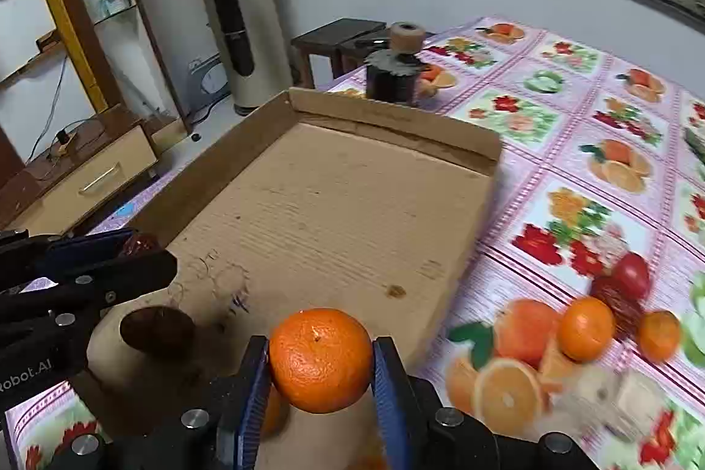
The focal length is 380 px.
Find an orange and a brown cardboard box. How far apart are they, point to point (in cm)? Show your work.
Orange: at (320, 352), depth ≈ 10.7 cm
Brown cardboard box: at (354, 206), depth ≈ 27.2 cm
Offset across the image ≈ 6.7 cm
Depth offset = 27.2 − 10.7 = 16.5 cm
Straight-line distance = √(offset across the image² + depth offset²) = √(6.7² + 16.5²) = 17.8 cm
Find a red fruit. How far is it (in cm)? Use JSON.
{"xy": [632, 274], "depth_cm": 17.5}
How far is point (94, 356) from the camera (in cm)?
21.9
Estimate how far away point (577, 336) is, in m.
0.162
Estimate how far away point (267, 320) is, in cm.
22.0
